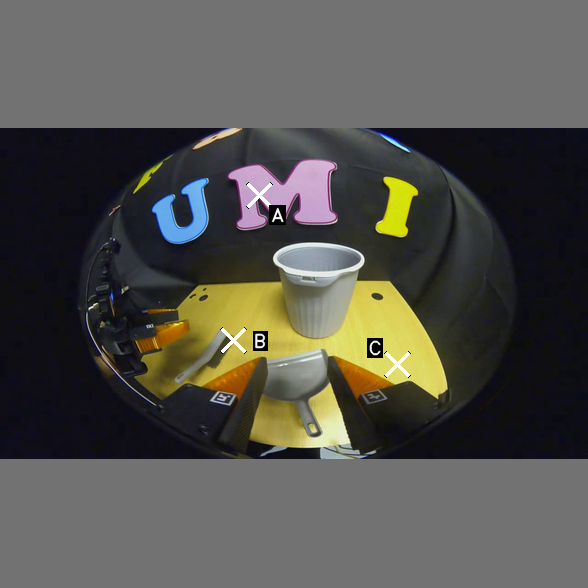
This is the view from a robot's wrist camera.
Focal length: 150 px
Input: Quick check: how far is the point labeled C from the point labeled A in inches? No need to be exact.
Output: 28
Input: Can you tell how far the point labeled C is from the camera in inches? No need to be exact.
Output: 12
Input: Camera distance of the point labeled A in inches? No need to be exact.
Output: 14
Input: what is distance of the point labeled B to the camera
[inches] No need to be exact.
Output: 16
